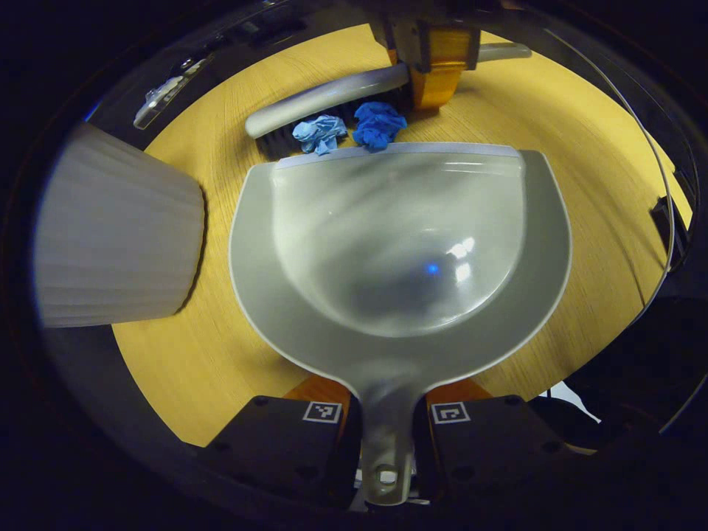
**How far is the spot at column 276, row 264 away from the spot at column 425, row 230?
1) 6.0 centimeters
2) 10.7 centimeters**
2

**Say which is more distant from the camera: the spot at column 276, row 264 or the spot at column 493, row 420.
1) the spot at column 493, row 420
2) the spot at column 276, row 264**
2

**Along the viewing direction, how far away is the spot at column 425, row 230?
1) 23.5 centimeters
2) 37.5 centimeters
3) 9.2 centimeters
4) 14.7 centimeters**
4

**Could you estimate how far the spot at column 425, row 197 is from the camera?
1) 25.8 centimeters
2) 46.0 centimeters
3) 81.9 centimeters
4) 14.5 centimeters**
4

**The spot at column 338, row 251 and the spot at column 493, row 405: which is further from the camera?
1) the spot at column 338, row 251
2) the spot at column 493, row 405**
1

